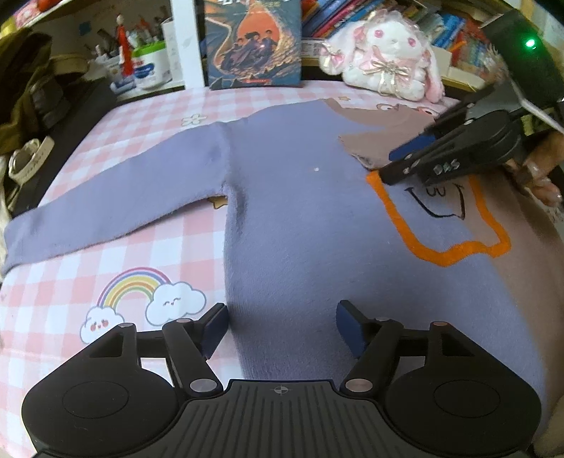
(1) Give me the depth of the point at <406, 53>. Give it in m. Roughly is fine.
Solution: 0.36 m
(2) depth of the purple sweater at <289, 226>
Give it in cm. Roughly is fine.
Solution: 21 cm
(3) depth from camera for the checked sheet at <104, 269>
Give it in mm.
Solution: 181 mm
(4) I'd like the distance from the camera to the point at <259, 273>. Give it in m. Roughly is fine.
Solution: 0.18 m
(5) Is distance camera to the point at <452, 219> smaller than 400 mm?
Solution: yes
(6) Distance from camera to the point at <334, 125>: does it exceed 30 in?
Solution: no
